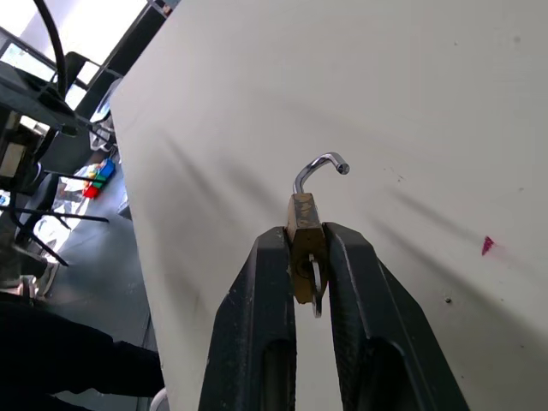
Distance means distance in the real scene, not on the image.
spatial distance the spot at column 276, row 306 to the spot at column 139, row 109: 50.1cm
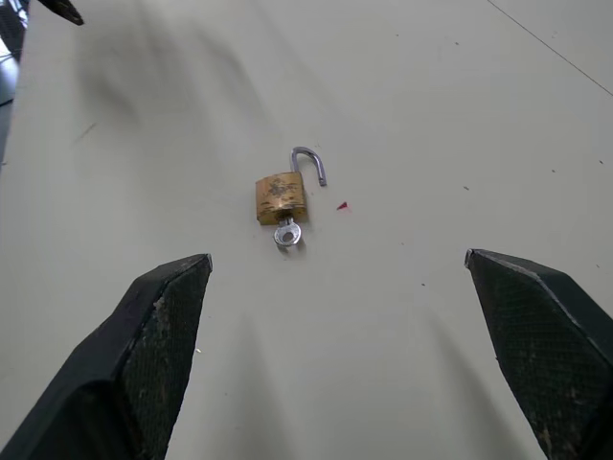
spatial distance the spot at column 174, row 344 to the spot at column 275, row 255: 10.1cm
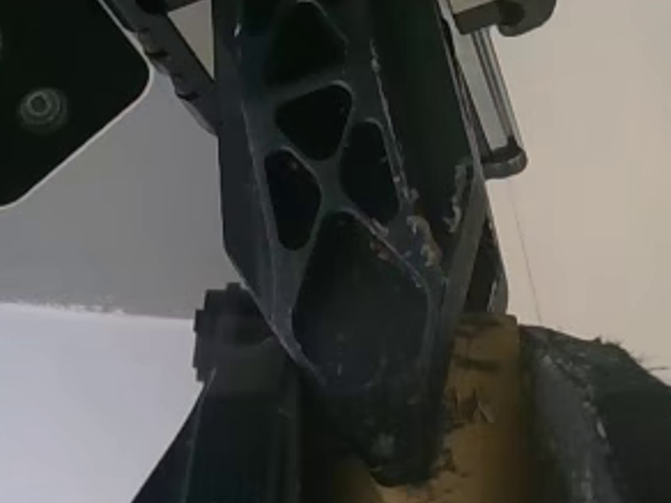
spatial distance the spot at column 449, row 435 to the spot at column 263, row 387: 2.0cm
